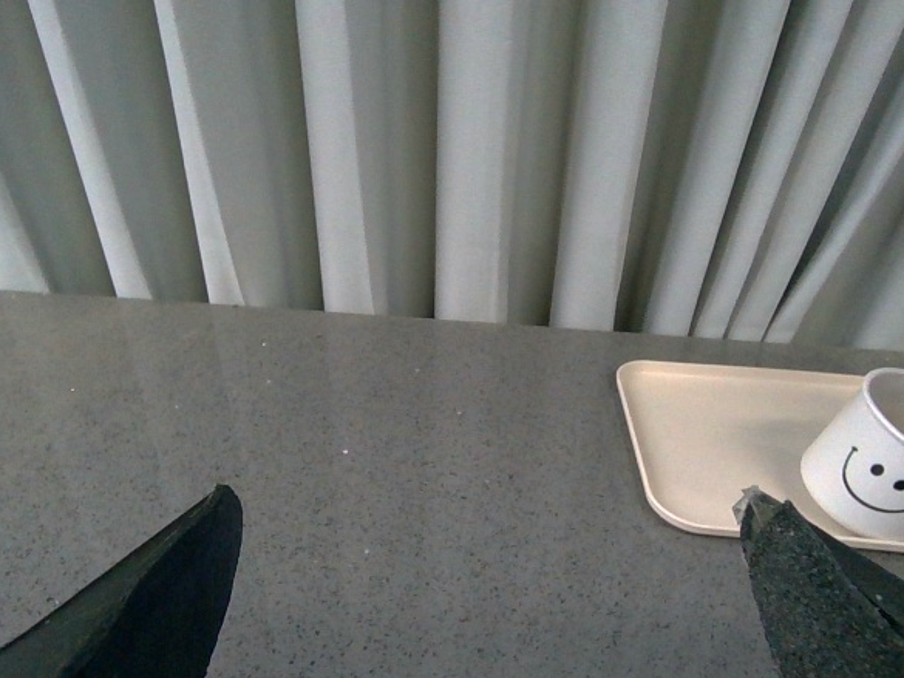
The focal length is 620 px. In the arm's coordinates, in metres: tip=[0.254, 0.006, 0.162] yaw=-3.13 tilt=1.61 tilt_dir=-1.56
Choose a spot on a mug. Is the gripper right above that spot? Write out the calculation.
Mug: at (866, 462)
Going straight down, the gripper lands: below the image
Error right in the image ≈ 0.282 m
Error up in the image ≈ 0.245 m
Image right, in the arm's axes = (cos(yaw), sin(yaw)) = (cos(-3.13), sin(-3.13)) = (-1.000, -0.012)
Image up, in the arm's axes = (-sin(yaw), cos(yaw)) = (0.012, -1.000)
Move = error right * image right + error up * image up = 0.282 * (-1.000, -0.012) + 0.245 * (0.012, -1.000) = (-0.279, -0.248) m
Goal = tip + move = (0.254, 0.006) + (-0.279, -0.248) = (-0.025, -0.242) m
Distance to move = sqrt((-0.279)^2 + (-0.248)^2) = 0.373 m
Lined up (within 0.02 m)? 0.373 >= 0.02, so no
